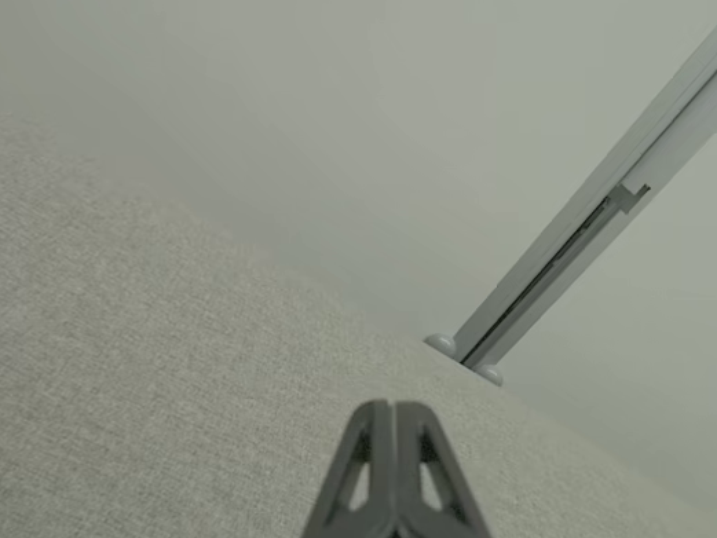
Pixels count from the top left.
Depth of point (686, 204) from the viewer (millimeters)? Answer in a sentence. Measured from the camera, point (686, 204) is 706 millimeters away.
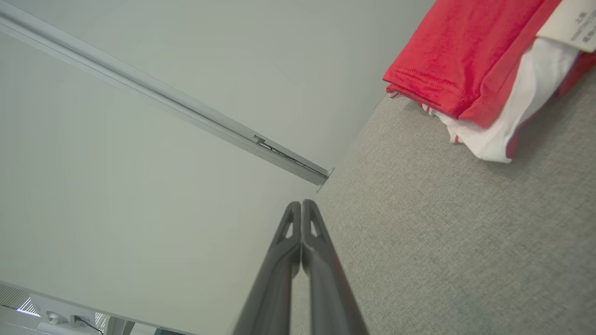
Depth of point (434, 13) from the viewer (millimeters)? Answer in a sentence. Measured from the camera, point (434, 13) is 207 millimeters away.
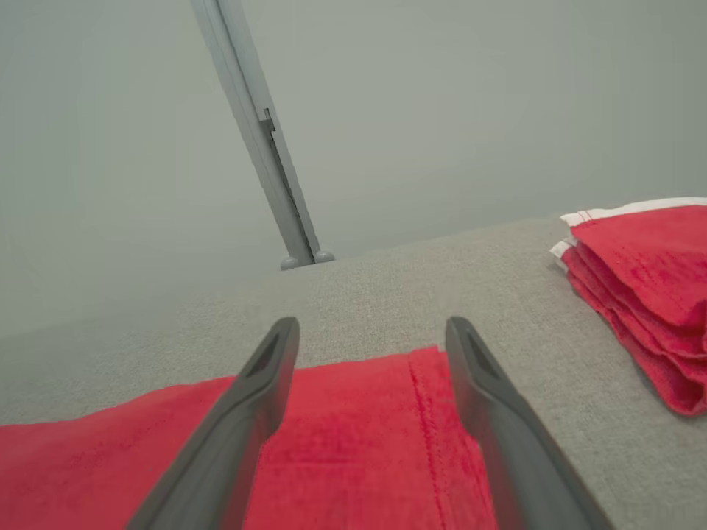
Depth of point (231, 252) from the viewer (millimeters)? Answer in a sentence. Measured from the camera, point (231, 252) is 739 millimeters away.
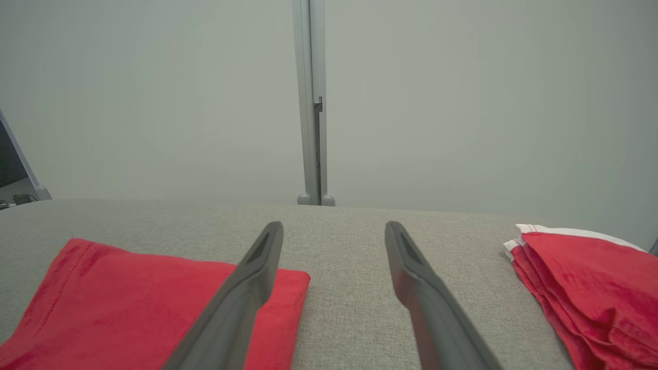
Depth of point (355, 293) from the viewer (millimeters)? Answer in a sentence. Measured from the camera, point (355, 293) is 230 millimeters away.
